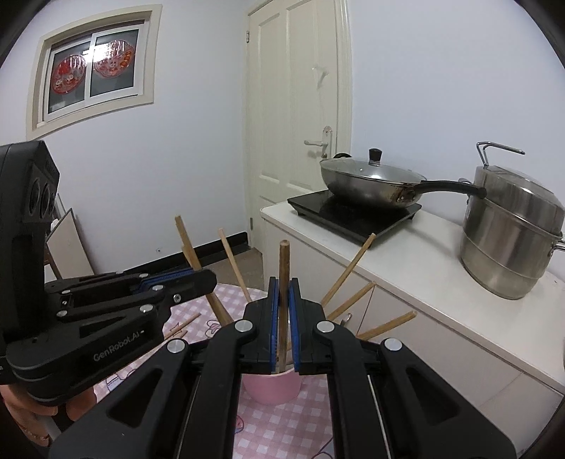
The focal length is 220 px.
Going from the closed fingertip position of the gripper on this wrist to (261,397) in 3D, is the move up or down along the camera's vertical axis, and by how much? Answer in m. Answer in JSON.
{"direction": "down", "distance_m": 0.167}

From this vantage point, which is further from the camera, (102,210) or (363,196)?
(102,210)

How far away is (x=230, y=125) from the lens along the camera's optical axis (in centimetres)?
147.4

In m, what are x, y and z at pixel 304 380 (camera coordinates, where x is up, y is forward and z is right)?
(-0.213, 0.257, 0.032)

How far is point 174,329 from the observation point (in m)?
0.32

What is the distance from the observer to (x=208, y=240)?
1.74 meters

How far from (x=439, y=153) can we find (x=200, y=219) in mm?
1594

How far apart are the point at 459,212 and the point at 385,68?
60.2 centimetres

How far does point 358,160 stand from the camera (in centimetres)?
63.9

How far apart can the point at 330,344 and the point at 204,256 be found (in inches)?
71.61

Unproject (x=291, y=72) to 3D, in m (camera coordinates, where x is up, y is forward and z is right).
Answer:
(0.871, 0.983, 0.053)

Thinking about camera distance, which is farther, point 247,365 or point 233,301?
point 233,301

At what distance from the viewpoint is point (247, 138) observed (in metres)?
1.52

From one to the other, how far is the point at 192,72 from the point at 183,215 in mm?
1077

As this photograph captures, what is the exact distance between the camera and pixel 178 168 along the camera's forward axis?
1.38 meters

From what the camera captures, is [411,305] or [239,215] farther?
[239,215]

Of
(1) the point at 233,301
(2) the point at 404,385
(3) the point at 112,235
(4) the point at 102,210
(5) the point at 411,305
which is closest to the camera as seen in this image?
(2) the point at 404,385

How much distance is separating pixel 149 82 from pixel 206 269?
156.7 centimetres

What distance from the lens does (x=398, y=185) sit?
1.424ft

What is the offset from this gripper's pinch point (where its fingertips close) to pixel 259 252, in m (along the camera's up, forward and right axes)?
(-0.152, 1.725, -0.190)

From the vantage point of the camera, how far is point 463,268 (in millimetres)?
366

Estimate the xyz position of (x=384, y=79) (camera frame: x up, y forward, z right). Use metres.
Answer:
(0.578, 0.623, 0.395)

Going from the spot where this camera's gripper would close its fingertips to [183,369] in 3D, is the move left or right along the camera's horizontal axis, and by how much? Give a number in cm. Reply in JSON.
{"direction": "left", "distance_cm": 3.3}

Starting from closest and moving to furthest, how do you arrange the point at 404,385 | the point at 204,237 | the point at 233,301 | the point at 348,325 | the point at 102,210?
the point at 404,385 < the point at 233,301 < the point at 348,325 < the point at 102,210 < the point at 204,237

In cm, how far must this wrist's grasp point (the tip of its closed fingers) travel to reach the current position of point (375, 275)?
30.3

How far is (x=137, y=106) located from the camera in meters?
1.03

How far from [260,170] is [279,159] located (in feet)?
0.78
